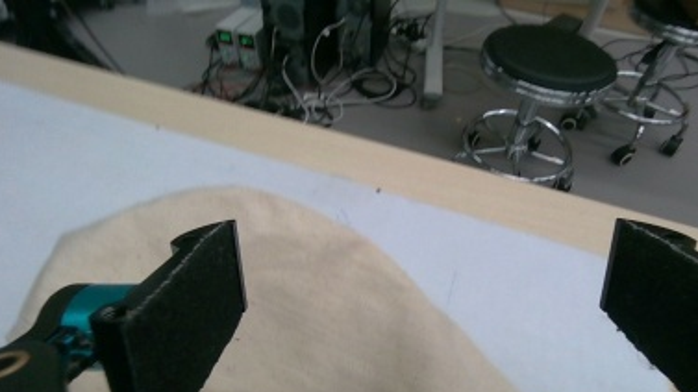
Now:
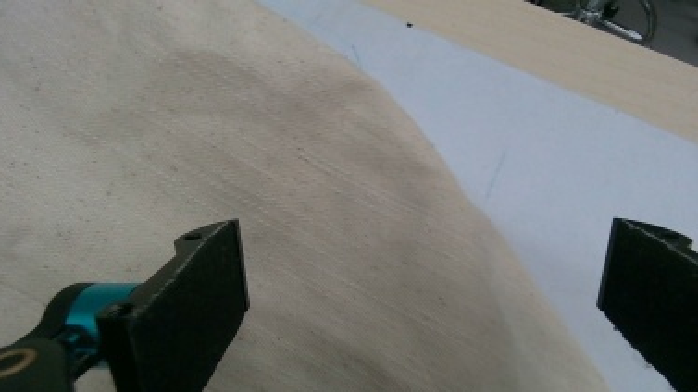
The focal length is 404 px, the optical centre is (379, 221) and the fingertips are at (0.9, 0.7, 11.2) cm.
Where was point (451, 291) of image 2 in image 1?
[429, 360]
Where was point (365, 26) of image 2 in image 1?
[348, 194]
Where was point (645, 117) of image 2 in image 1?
[552, 236]
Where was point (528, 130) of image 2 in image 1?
[470, 253]
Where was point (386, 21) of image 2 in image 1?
[361, 189]
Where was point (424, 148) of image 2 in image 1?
[401, 275]
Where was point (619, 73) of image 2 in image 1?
[529, 207]
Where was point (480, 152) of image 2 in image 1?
[438, 272]
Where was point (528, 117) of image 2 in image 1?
[469, 244]
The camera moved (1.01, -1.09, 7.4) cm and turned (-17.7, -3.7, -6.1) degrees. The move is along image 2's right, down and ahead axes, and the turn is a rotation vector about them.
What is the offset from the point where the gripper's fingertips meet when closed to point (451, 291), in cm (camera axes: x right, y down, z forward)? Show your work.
Same point in image 1: (429, 360)
Lens distortion: small
With the camera's turn undone = (429, 360) rotated by (17.7, 3.7, 6.1) degrees = (444, 236)
Parallax in y = 236 - 291 = -55 px
Pixels from centre = 236 - 221 = 15 px
Depth = (focal length × move down - pixels from centre × move ahead) / parallax = (404 × (-1.09) - 15 × 7.4) / (-55) = (-440.36 - 111) / (-55) = -551.36 / (-55) = 10.0 cm
Right of the camera = (x - centre x) × depth / focal length = (451 - 379) × 10.0 / 404 = 1.8 cm
Down from the camera = (y - centre y) × depth / focal length = (291 - 221) × 10.0 / 404 = 1.7 cm
Offset = (right, down, depth) - fingertips = (1.8, 1.7, 10.0) - (0.9, 0.7, 11.2) = (0.9, 1.0, -1.2) cm
Between the fingers? yes
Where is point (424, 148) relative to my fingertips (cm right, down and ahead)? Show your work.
Same point in image 1: (401, 275)
Lens distortion: small
With the camera's turn undone = (401, 275) rotated by (17.7, 3.7, 6.1) degrees = (428, 153)
Parallax in y = 153 - 148 = 5 px, too small to triangulate
Estimated depth ≈ 11.9 cm
Right of the camera = (x - centre x) × depth / focal length = (424 - 379) × 11.9 / 404 = 1.3 cm
Down from the camera = (y - centre y) × depth / focal length = (148 - 221) × 11.9 / 404 = -2.2 cm
Offset = (right, down, depth) - fingertips = (1.3, -2.2, 11.9) - (0.9, 0.7, 11.2) = (0.4, -2.9, 0.7) cm
Between the fingers? no
